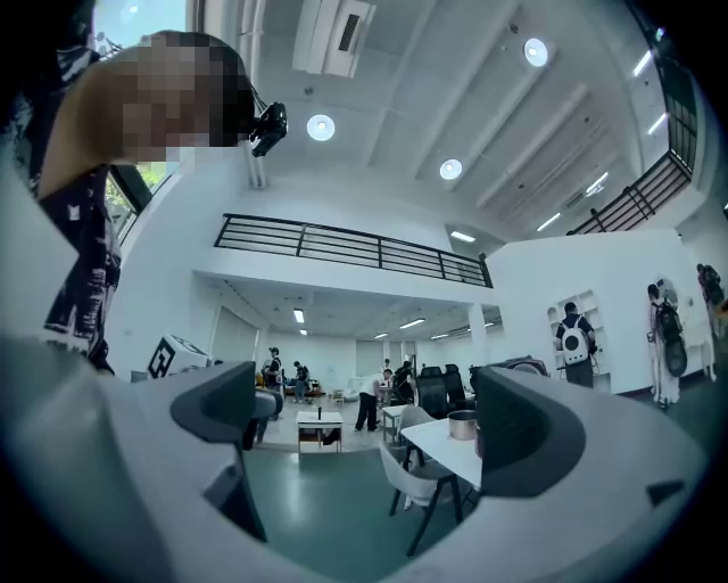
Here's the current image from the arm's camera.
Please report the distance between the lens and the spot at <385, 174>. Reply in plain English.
The estimated depth of the spot at <385, 174> from the camera is 4.60 m.
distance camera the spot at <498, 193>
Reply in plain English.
The distance from the camera to the spot at <498, 193> is 4.75 m.
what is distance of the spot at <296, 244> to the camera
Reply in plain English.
The spot at <296, 244> appears at a camera distance of 3.04 m.
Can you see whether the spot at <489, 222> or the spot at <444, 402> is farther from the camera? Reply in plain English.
Of the spot at <489, 222> and the spot at <444, 402>, the more remote from the camera is the spot at <489, 222>.
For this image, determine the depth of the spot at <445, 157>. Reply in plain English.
Seen from the camera, the spot at <445, 157> lies at a depth of 4.14 m.
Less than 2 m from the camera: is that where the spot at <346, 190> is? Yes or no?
no
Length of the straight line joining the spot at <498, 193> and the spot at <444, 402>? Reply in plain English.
The actual distance between the spot at <498, 193> and the spot at <444, 402> is close to 6.80 m.
